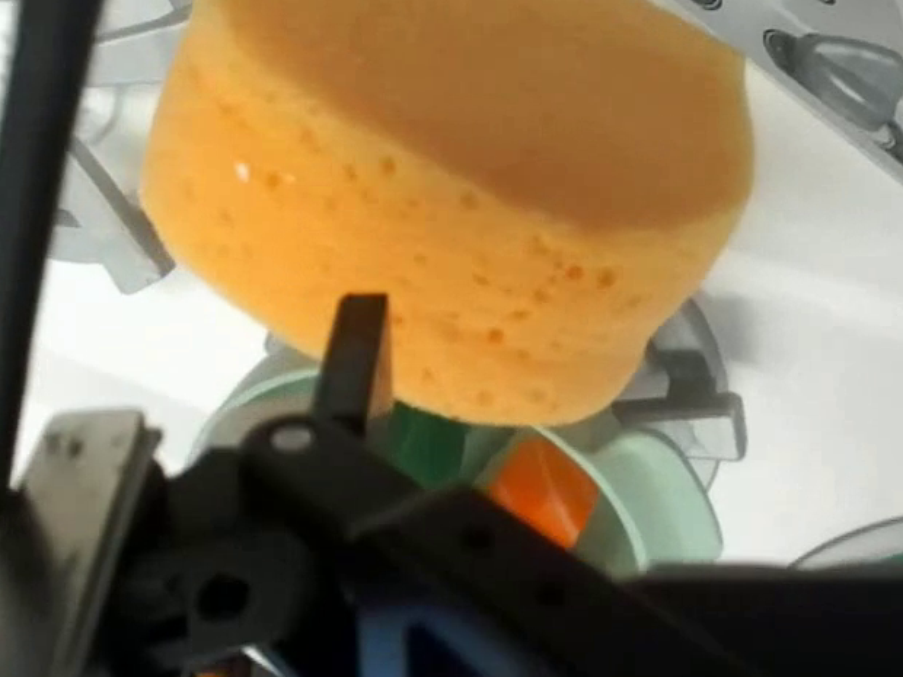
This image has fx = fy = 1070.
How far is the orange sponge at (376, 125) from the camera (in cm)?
20.3
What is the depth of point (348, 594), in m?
0.10
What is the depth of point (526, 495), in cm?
26.9
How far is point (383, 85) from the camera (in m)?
0.20
